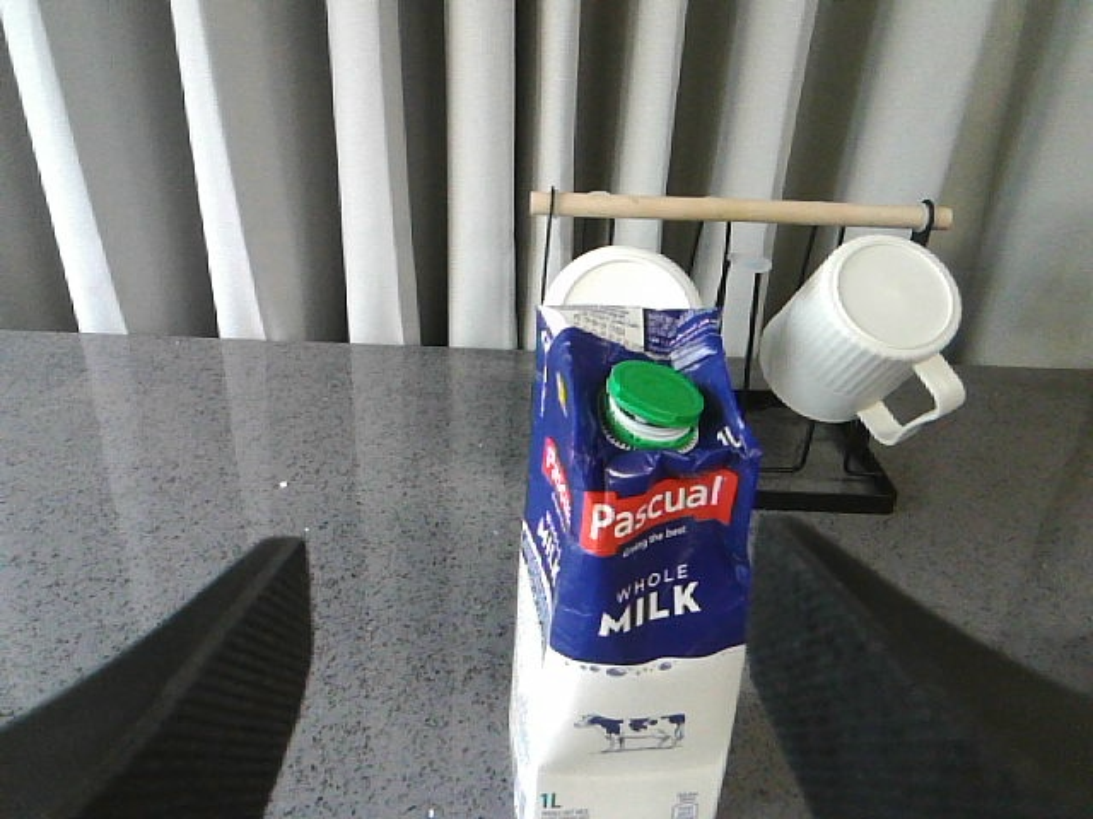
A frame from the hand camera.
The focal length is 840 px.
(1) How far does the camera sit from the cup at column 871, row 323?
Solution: ~43.7 cm
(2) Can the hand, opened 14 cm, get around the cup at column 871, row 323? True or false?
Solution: True
